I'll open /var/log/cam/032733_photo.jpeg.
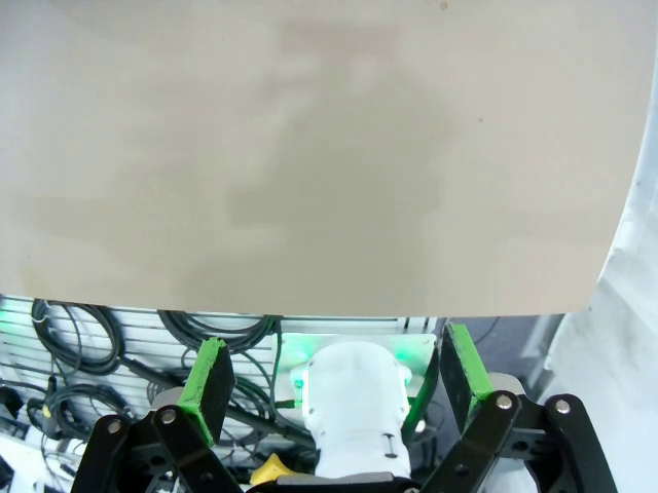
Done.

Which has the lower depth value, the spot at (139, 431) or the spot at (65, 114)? the spot at (139, 431)
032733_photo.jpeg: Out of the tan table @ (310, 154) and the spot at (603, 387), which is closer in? the tan table @ (310, 154)
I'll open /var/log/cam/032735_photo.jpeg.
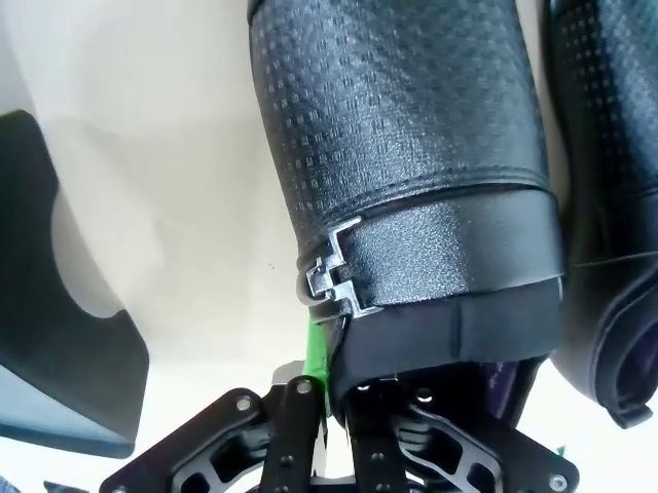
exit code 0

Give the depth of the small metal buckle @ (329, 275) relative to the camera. 9.6 centimeters
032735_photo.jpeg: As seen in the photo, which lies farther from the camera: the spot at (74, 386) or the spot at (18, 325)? the spot at (74, 386)
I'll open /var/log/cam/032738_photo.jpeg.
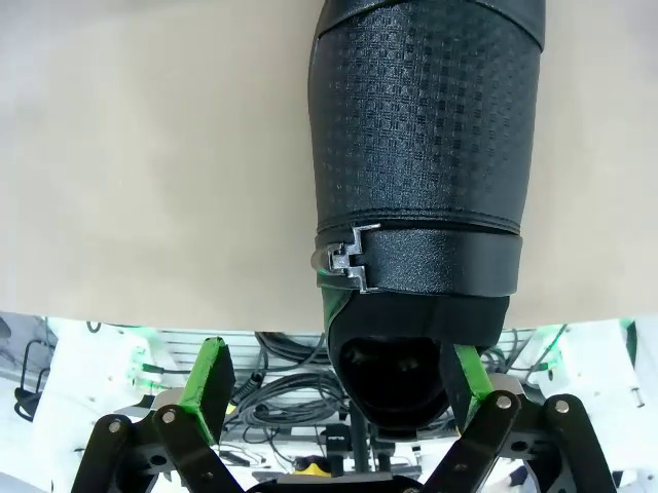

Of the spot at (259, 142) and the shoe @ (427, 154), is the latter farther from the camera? no
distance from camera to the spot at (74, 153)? 17.2 centimeters
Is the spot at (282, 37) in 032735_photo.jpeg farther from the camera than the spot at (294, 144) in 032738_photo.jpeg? no
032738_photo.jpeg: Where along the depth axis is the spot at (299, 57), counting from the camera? 14.6 centimeters
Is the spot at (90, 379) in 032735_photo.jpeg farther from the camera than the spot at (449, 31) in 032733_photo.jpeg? no
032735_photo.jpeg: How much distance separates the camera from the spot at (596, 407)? 33.7 centimeters
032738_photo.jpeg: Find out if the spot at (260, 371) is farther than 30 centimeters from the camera yes
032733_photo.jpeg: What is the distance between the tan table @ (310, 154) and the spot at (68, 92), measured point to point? 20.0 centimeters
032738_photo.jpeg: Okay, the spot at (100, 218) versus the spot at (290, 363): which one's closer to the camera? the spot at (100, 218)
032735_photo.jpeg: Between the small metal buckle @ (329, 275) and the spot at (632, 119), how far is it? 12.2 centimeters
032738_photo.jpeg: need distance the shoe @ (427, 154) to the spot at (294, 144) 8.4 centimeters
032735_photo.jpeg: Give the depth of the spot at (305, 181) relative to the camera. 9.8 centimeters
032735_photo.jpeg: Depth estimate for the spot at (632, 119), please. 9.6 centimeters
